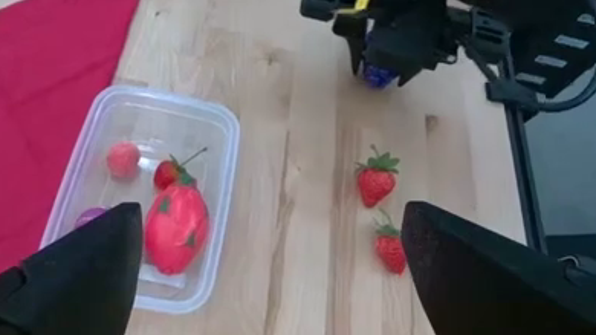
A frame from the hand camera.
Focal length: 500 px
Q1. The red strawberry at [375, 176] sideways from the fingers: how far?
[A] left 11 cm
[B] right 11 cm
A1. B

Q2. Is the tiny strawberry at [171, 173] to the gripper's left or to its right?
[A] left
[B] right
A2. A

Q3. how far is the red strawberry at [375, 176] in front of gripper along the direction its pointing
[A] 30 cm
[B] 15 cm
A3. A

Q4. How far to go forward till I'm level with the tiny strawberry at [171, 173]?
[A] 46 cm
[B] 133 cm
[C] 27 cm
[D] 78 cm
A4. C

